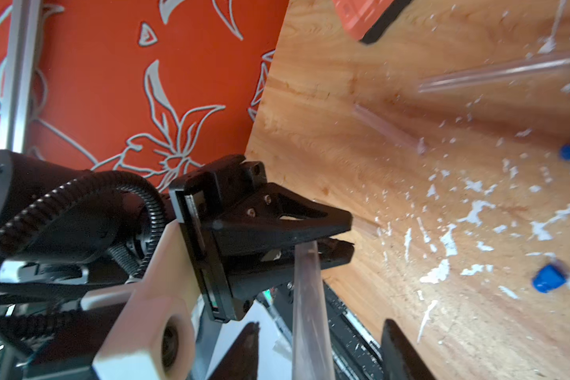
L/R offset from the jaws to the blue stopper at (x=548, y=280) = right: 18.1 centimeters
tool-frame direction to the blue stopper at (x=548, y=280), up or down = down
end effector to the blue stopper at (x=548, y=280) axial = 9.6 centimeters
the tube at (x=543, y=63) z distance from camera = 24.6 centimeters
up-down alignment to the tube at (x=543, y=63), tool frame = up: 7.2 centimeters
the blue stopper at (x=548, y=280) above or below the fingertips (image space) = above
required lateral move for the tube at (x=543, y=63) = right
